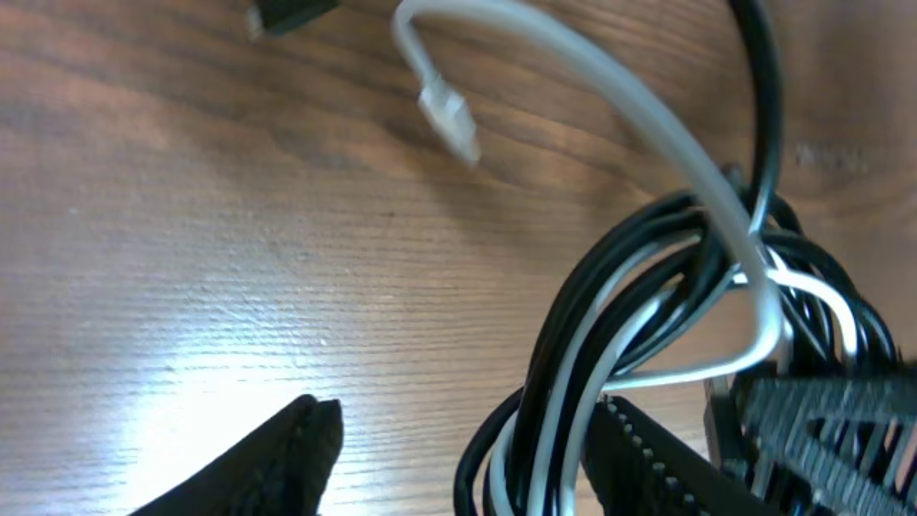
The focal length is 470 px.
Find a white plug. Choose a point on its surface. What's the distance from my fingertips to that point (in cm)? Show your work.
Where the fingertips would meet: at (457, 423), depth: about 9.5 cm
White plug: at (444, 106), depth: about 20.1 cm
Ahead = object depth - fingertip depth = 20.1 - 9.5 = 10.6 cm
Right of the fingertips: about -0.6 cm
Down from the fingertips: about -9.9 cm
Straight-line distance = sqrt(ahead^2 + right^2 + down^2) = sqrt(10.6^2 + (-0.6)^2 + (-9.9)^2) = 14.5 cm
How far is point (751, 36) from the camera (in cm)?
26.7
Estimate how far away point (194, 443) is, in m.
0.184
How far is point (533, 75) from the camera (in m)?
0.216
